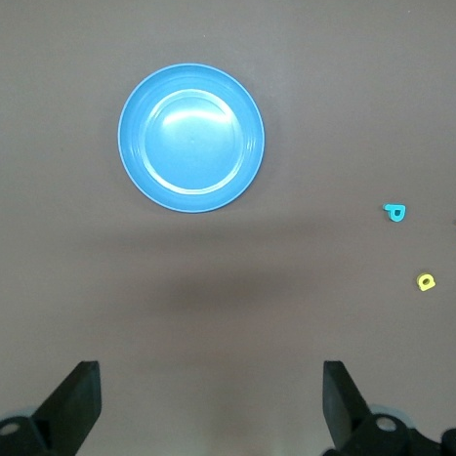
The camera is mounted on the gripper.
Depth-wise, along the approach, the blue plate seen at column 191, row 138 lies in front of the fingers by 381 mm.
In its own frame, the gripper should go toward the blue plate seen at column 191, row 138 by 53 mm to the left and 152 mm up.
